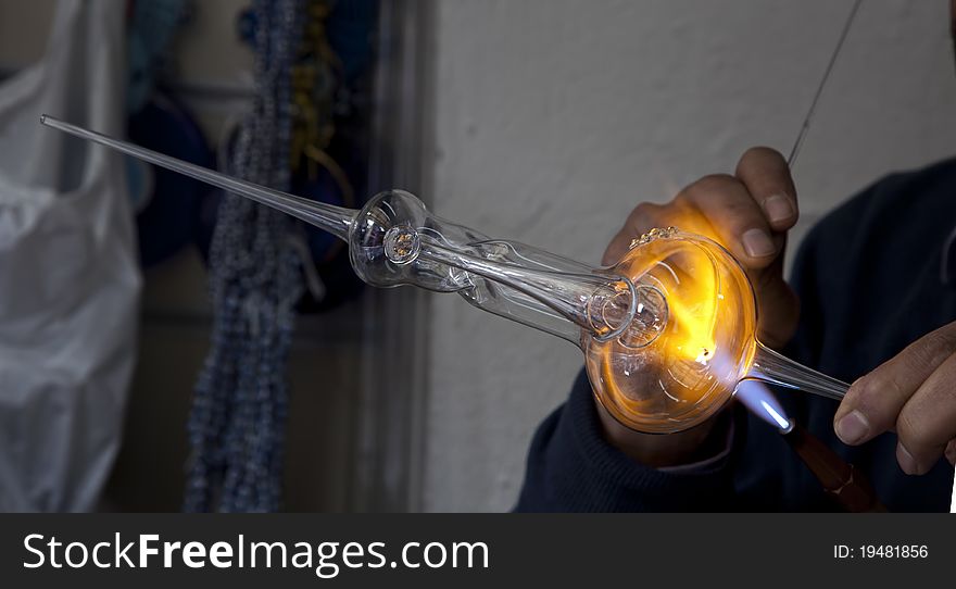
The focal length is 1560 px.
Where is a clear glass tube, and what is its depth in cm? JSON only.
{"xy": [607, 312], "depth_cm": 70.7}
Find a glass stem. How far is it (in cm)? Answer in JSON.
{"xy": [229, 184], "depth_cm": 65.9}
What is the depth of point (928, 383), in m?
0.652
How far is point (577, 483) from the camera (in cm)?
97.1
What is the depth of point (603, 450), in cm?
95.4
